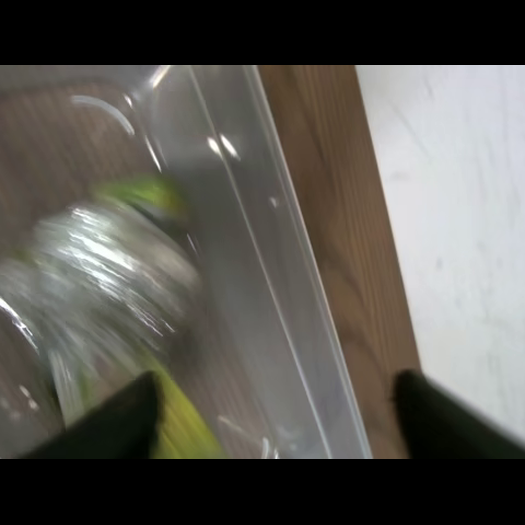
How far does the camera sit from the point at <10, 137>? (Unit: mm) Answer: 166 millimeters
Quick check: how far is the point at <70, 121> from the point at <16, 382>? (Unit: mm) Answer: 131 millimeters
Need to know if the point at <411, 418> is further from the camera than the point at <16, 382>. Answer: No
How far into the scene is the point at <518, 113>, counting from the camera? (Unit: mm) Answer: 229 millimeters
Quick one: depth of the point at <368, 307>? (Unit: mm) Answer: 341 millimeters
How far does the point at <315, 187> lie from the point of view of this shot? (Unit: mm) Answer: 285 millimeters
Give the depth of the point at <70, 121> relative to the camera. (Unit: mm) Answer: 179 millimeters
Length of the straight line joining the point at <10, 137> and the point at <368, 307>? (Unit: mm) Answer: 297 millimeters
